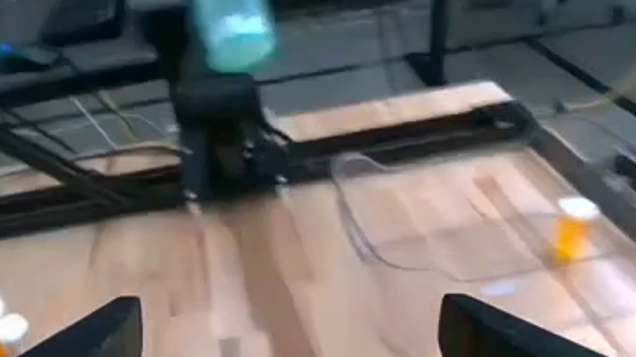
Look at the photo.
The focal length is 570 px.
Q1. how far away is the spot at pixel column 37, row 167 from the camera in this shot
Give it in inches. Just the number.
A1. 23.9

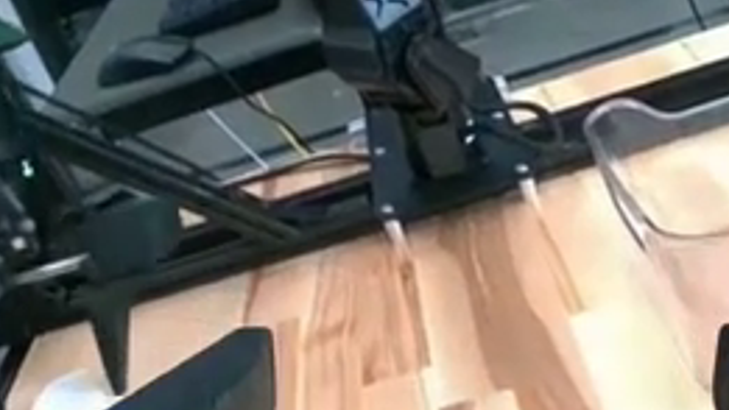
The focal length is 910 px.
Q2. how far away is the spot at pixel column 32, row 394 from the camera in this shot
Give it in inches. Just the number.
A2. 26.2

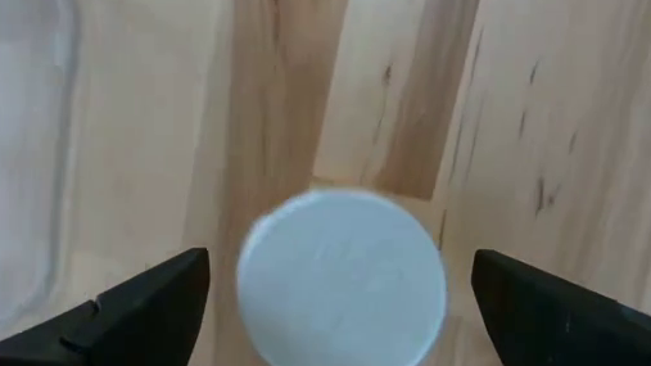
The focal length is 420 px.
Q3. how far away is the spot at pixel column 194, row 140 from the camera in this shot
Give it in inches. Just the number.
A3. 6.2

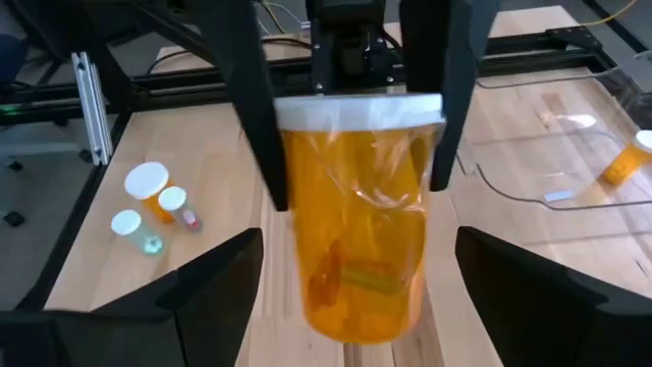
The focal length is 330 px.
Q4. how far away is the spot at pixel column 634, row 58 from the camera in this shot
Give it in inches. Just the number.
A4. 17.3

